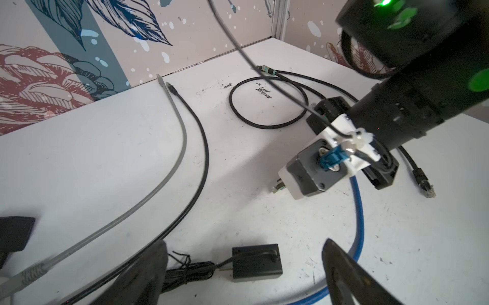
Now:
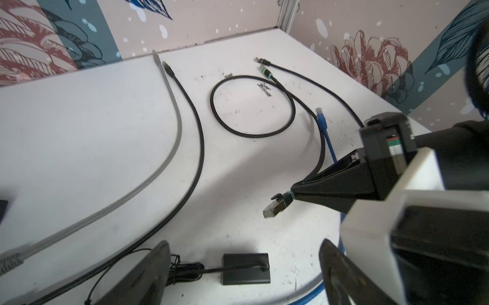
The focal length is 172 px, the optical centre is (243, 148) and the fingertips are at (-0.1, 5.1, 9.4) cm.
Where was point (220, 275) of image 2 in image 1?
[232, 272]
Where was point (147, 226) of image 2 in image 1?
[157, 230]
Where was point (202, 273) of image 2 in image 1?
[213, 271]
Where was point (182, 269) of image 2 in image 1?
[193, 267]
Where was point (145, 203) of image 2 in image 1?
[155, 209]
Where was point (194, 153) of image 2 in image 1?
[200, 158]
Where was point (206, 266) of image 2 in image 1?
[216, 263]
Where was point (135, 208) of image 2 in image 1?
[146, 215]
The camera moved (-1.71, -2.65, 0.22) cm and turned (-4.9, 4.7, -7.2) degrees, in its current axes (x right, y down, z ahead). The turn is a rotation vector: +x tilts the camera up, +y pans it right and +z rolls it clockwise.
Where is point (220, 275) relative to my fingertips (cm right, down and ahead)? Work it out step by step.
In image 1: (232, 272)
Lens distortion: small
Corrected for the turn = (232, 272) rotated by (4.9, -4.7, 7.2) degrees = (205, 249)
Shift in y = 249 - 275 = -26 px
Pixels from centre = 249 - 148 = 101 px
Depth = (focal length * move down - pixels from centre * move ahead) / shift = (172 * (-2.65) - 101 * 0.22) / (-26) = (-455.8 - 22.22) / (-26) = -478.02 / (-26) = 18.4 cm
Right of the camera ~ -2.4 cm
Down from the camera ~ 12.7 cm
Offset = (right, down, depth) - fingertips = (-2.4, 12.7, 18.4) - (-0.1, 5.1, 9.4) = (-2.3, 7.6, 9.0) cm
Between the fingers? no
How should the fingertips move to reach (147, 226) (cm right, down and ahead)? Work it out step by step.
In image 1: (157, 230)
Lens distortion: small
Corrected for the turn = (157, 230) rotated by (4.9, -4.7, 7.2) degrees = (133, 204)
Shift in y = 204 - 226 = -22 px
Pixels from centre = 204 - 148 = 56 px
Depth = (focal length * move down - pixels from centre * move ahead) / shift = (172 * (-2.65) - 56 * 0.22) / (-22) = (-455.8 - 12.32) / (-22) = -468.12 / (-22) = 21.3 cm
Right of the camera ~ -12.0 cm
Down from the camera ~ 9.0 cm
Offset = (right, down, depth) - fingertips = (-12.0, 9.0, 21.3) - (-0.1, 5.1, 9.4) = (-11.9, 3.9, 11.9) cm
Between the fingers? no
